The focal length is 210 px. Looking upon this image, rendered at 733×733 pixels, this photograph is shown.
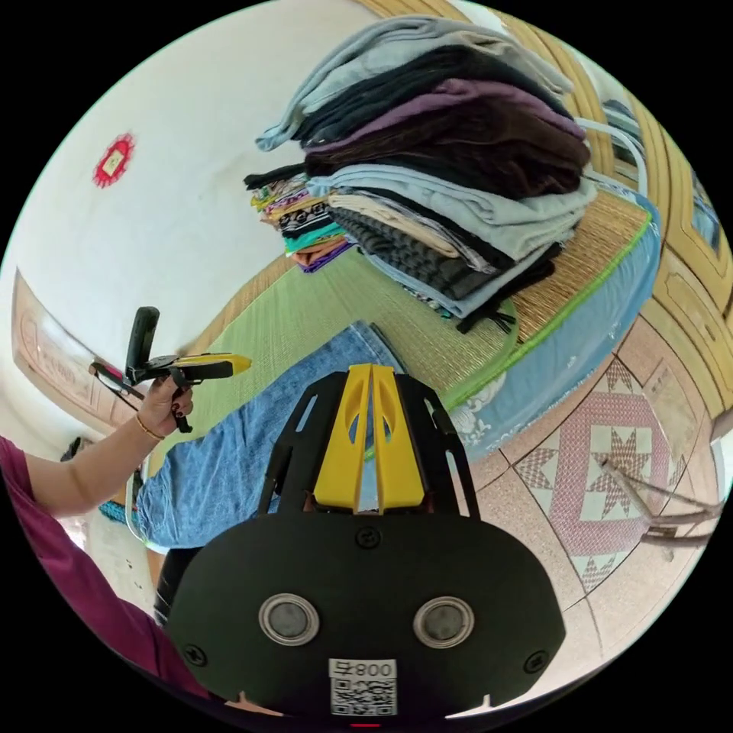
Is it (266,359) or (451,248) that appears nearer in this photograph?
(451,248)

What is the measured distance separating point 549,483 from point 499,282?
721 mm

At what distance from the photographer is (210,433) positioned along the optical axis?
46.4cm

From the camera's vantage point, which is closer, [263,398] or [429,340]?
[429,340]

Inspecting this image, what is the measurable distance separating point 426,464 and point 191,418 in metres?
0.853

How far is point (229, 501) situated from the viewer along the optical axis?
0.321 metres

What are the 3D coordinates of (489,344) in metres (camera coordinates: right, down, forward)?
(0.156, -0.037, 0.255)

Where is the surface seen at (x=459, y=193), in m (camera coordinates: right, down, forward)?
(0.092, -0.184, 0.163)

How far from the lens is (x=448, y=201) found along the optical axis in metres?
0.182

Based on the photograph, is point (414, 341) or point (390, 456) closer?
point (390, 456)

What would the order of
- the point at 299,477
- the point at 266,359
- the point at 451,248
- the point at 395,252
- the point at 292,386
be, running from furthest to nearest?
the point at 266,359 > the point at 292,386 > the point at 395,252 > the point at 451,248 > the point at 299,477

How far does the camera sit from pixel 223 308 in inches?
37.62

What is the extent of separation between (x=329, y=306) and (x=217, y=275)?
80.7 cm

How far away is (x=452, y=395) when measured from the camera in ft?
0.814

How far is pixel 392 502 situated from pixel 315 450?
1.25 inches

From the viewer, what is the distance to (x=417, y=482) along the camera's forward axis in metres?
0.064

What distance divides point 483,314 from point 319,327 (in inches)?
13.09

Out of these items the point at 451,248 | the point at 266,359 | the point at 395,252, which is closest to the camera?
the point at 451,248

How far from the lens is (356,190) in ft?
0.983

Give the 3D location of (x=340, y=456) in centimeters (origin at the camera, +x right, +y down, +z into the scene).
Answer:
(-1.0, 2.9, 7.1)

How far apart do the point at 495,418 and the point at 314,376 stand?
0.986 ft

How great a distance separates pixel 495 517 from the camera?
0.562 metres

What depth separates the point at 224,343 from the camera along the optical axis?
725 mm
